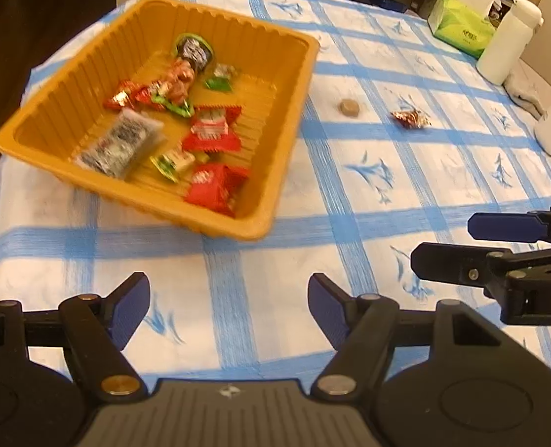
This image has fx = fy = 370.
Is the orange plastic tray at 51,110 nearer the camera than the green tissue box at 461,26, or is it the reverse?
The orange plastic tray.

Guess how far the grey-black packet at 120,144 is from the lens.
11.0 in.

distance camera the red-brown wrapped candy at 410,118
16.2 in.

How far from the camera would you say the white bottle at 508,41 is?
20.5 in.

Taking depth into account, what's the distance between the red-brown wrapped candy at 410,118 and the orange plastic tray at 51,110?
15.2 in.

